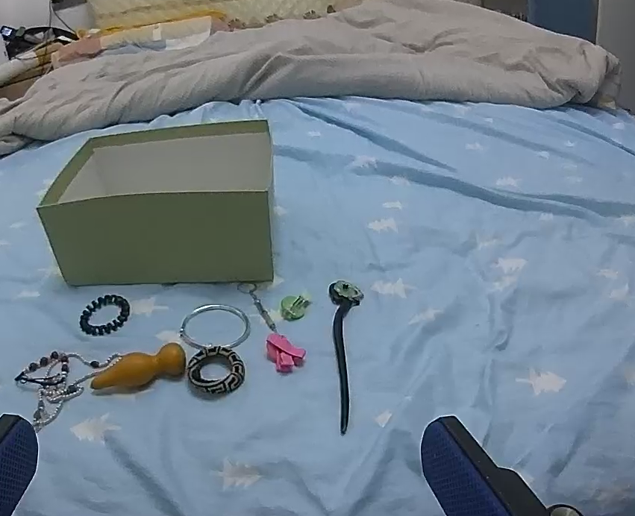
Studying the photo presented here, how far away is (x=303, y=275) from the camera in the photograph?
1.595 feet

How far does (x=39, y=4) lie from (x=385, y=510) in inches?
90.86

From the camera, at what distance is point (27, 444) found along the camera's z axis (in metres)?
0.09

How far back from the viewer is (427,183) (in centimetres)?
63.5

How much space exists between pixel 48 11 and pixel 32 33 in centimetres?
13.3

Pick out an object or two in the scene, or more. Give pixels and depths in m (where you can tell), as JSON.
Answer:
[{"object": "dark hair stick", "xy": [342, 356], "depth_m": 0.389}, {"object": "wooden gourd", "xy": [141, 367], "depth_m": 0.353}, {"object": "silver bangle", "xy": [217, 324]}, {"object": "patterned ring bangle", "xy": [216, 373]}, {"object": "black coil hair tie", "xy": [105, 315]}, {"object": "pink clip", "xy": [284, 353], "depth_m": 0.384}]

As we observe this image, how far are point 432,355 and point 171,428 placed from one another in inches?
8.95

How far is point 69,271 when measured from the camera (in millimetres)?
453

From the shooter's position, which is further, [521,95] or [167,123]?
[521,95]

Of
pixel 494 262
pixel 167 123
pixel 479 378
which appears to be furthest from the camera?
pixel 167 123

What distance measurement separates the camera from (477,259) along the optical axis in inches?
19.99

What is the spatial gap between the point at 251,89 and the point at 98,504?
0.84m

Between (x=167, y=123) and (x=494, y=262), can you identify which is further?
(x=167, y=123)

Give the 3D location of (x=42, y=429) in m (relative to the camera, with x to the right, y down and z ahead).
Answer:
(-0.227, 0.145, 0.315)

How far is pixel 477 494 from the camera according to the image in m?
0.09

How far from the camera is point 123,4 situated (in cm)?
165.0

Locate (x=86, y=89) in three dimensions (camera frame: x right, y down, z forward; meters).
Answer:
(-0.528, -0.414, 0.936)

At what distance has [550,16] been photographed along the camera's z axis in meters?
1.51
